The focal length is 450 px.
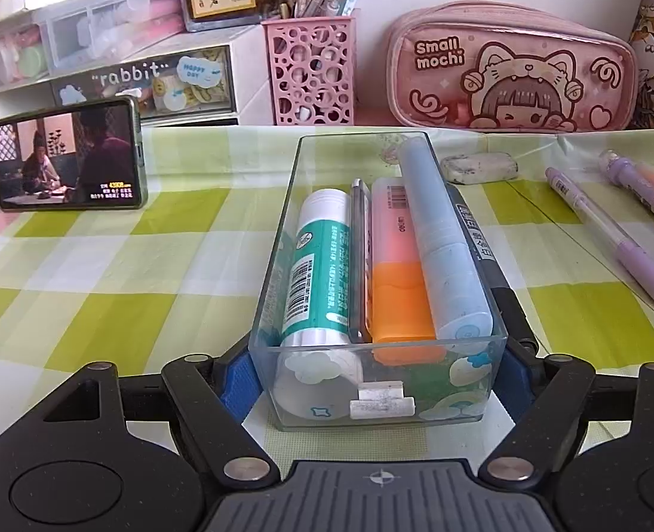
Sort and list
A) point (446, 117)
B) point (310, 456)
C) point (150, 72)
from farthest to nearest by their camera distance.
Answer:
point (446, 117) > point (150, 72) > point (310, 456)

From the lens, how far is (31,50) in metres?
0.244

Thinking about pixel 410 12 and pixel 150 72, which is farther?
pixel 410 12

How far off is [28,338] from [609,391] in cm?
24.4

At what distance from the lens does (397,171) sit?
0.301 meters

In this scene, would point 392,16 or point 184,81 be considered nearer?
point 184,81

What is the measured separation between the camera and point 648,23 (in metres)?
0.304

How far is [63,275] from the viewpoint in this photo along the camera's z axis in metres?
0.235

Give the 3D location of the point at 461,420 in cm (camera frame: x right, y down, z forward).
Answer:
(4.4, 5.3, 13.9)

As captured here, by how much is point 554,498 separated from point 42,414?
0.091 metres

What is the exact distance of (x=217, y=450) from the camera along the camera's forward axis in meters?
0.067

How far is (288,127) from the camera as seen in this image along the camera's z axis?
28.2cm

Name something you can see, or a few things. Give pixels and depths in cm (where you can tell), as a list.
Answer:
- pink pencil case (507, 69): 30.4 cm
- clear plastic box (442, 407)
- pink pen holder (310, 69): 34.5 cm
- pale blue tube (442, 237): 15.5 cm
- orange highlighter (400, 272): 15.9 cm
- teal glue stick (316, 272): 16.8 cm

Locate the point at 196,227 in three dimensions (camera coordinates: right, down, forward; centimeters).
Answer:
(-8.0, -2.2, 26.4)

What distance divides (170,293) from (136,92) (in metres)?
0.151

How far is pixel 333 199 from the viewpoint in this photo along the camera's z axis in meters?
0.214

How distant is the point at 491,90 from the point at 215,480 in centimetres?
34.0

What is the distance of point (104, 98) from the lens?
26.3 cm
